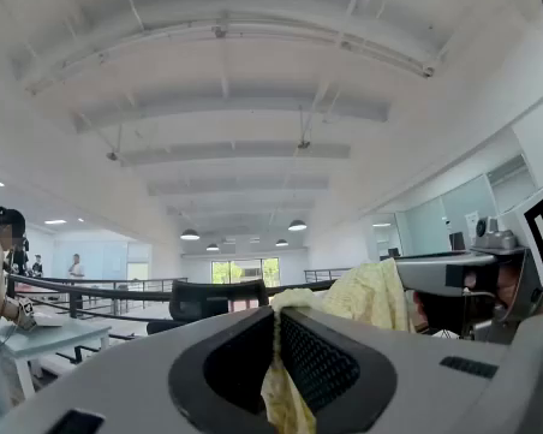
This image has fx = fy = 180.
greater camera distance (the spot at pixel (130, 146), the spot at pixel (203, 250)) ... spot at pixel (203, 250)
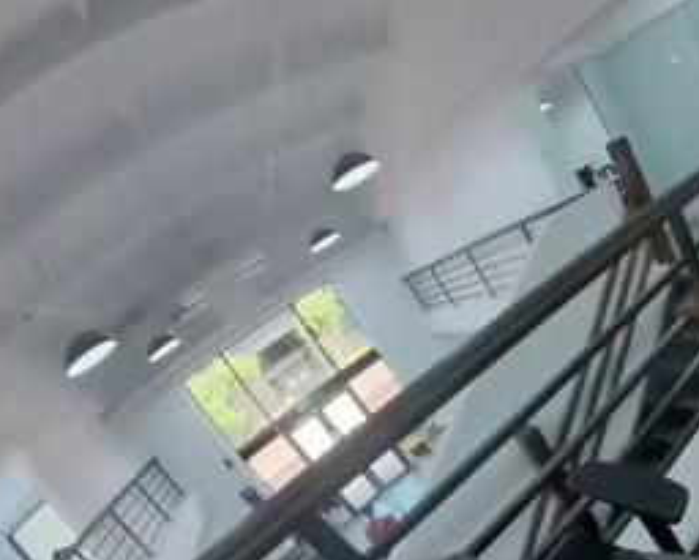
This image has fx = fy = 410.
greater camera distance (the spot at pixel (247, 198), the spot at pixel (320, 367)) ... spot at pixel (320, 367)
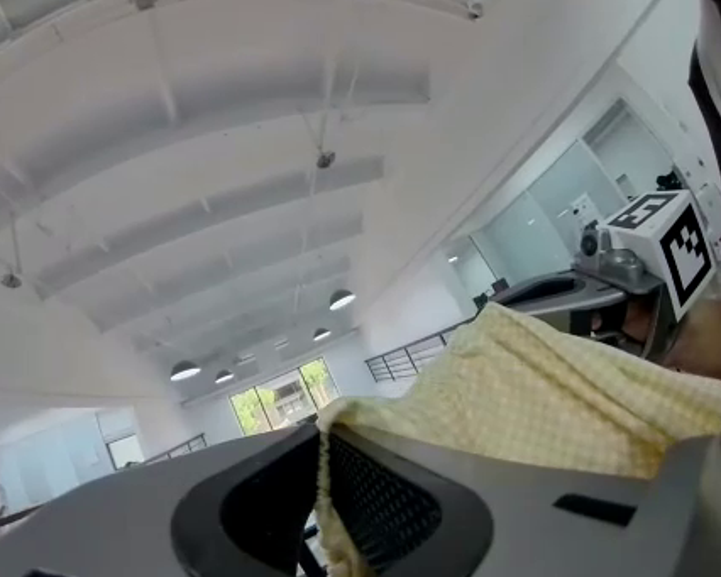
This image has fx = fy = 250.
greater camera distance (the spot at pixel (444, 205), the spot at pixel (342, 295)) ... spot at pixel (342, 295)
